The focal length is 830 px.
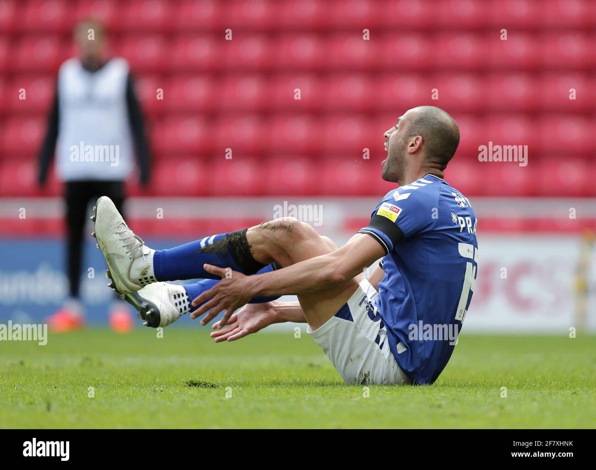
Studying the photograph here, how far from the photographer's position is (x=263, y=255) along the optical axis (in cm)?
320

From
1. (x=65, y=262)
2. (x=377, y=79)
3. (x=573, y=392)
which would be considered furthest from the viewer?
(x=377, y=79)

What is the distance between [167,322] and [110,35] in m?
10.0

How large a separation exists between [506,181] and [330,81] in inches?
116

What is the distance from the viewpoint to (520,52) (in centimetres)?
1176

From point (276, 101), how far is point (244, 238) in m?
8.73

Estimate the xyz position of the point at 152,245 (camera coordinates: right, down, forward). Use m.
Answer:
(-1.51, 0.10, 8.60)

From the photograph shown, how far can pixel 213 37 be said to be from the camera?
489 inches

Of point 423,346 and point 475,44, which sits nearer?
point 423,346

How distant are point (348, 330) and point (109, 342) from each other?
3.63 metres

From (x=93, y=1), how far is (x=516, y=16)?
6400 mm

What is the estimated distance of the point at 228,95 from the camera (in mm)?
11797

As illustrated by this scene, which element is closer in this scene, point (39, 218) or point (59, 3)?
point (39, 218)

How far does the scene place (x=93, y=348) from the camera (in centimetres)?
582

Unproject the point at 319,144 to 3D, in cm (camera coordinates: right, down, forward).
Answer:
(30, -123, 1125)

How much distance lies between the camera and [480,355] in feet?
18.3

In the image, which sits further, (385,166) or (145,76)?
(145,76)

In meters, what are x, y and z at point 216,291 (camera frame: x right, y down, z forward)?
(-0.31, 0.22, 3.15)

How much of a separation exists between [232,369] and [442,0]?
368 inches

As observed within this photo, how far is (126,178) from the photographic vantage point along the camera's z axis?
7.29 m

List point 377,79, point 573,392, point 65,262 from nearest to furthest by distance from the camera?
point 573,392 → point 65,262 → point 377,79

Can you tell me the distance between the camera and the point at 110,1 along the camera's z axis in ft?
42.1
